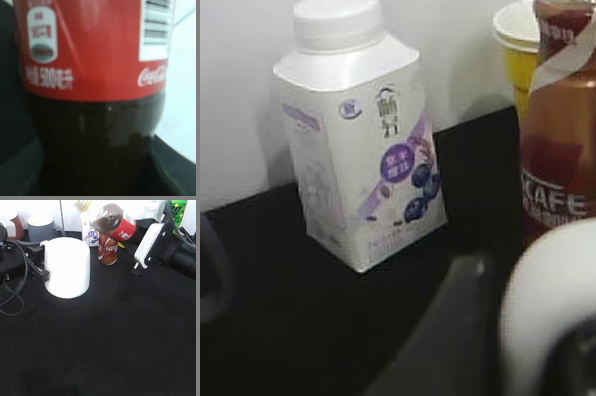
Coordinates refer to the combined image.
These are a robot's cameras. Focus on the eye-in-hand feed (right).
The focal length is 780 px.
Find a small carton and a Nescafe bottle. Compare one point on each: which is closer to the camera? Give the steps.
Small carton: at (357, 137), depth ≈ 34.0 cm
Nescafe bottle: at (585, 85), depth ≈ 28.7 cm
Comparison: 28.7 < 34.0
Closer: Nescafe bottle
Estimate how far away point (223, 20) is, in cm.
39.3
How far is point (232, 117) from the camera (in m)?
0.411
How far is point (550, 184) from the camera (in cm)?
30.0
